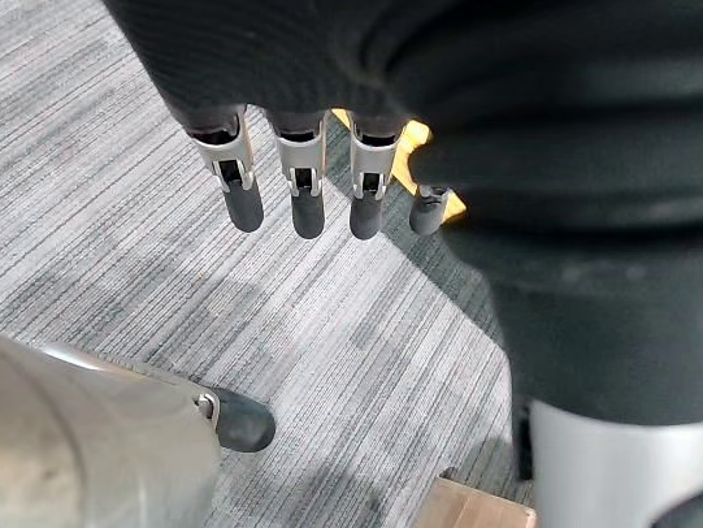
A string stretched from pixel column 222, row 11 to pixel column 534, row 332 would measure 7.2 centimeters.
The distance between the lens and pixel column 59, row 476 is 11.8 centimeters.
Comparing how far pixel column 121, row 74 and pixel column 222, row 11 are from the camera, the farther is pixel column 121, row 74.
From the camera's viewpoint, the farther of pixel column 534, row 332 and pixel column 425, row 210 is pixel column 425, row 210.
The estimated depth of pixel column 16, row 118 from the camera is 50.6 centimeters.
